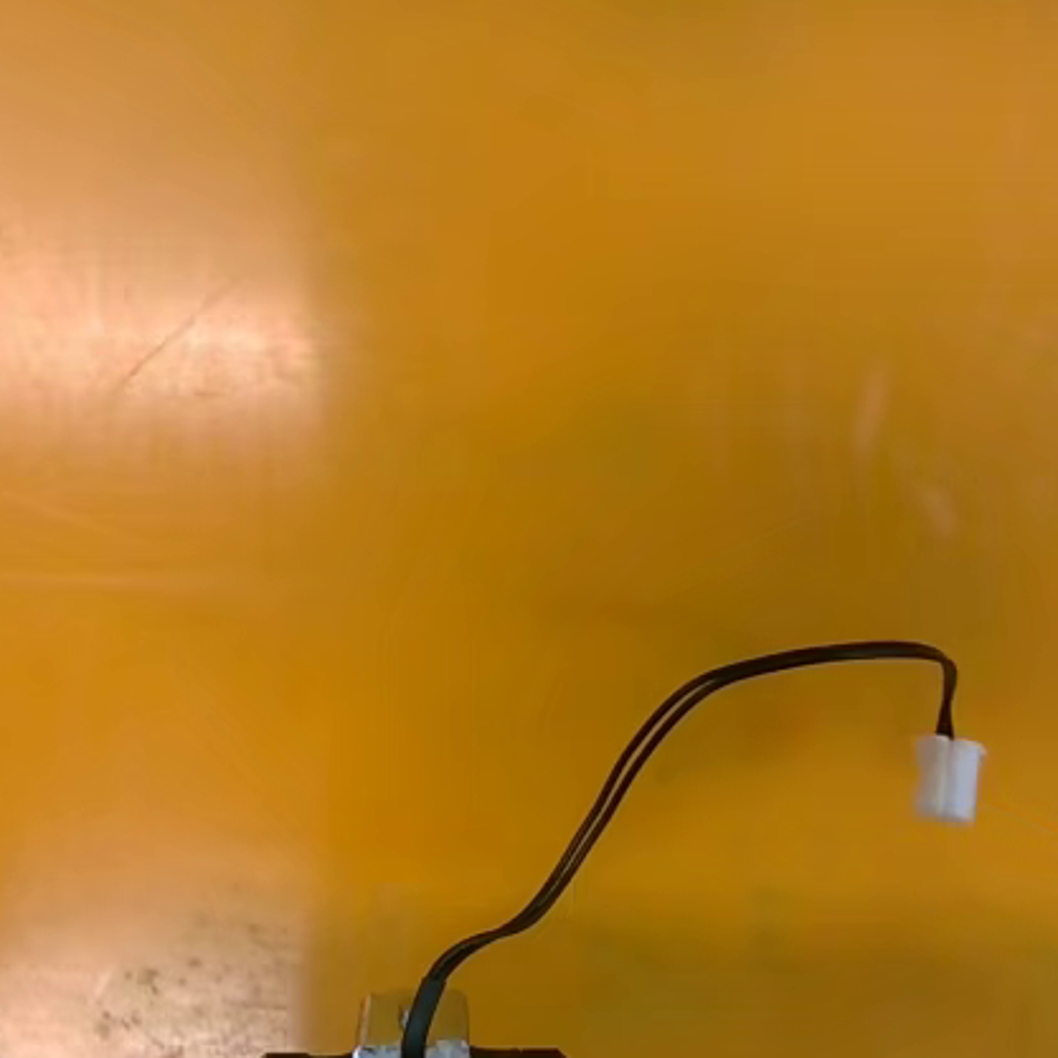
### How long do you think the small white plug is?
1.0 cm.

